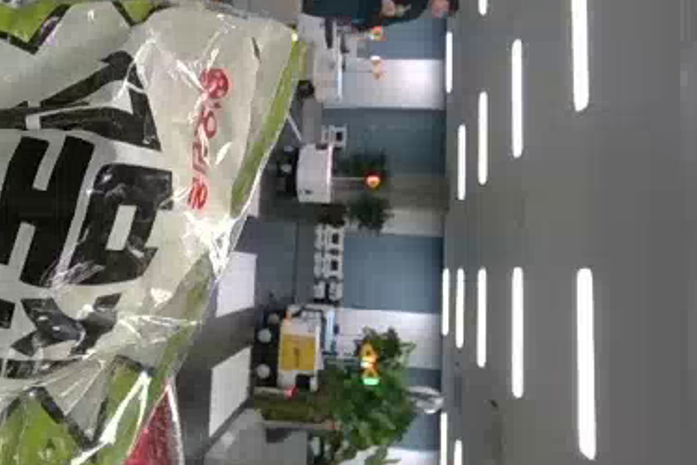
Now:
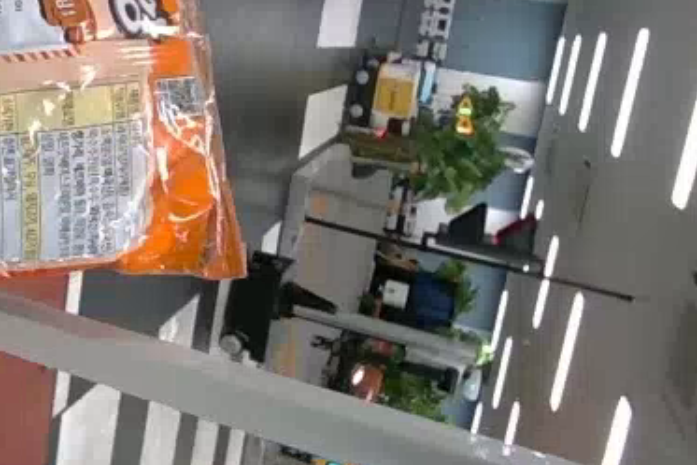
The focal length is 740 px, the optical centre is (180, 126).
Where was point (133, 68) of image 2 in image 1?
out of view
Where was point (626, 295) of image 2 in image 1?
out of view
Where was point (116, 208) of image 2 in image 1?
out of view
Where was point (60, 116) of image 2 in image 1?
out of view
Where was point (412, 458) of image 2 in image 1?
out of view
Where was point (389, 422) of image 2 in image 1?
out of view
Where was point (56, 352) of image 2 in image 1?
out of view
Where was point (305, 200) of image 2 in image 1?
out of view
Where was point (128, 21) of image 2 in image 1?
out of view
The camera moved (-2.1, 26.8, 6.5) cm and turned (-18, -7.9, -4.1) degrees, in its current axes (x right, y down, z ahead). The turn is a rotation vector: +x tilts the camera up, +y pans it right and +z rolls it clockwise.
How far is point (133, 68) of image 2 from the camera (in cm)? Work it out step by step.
Match in image 1: out of view, so can't triangulate
Depth ≈ 22.2 cm
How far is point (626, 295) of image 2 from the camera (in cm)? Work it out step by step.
Match in image 1: out of view, so can't triangulate
Depth ≈ 479.4 cm
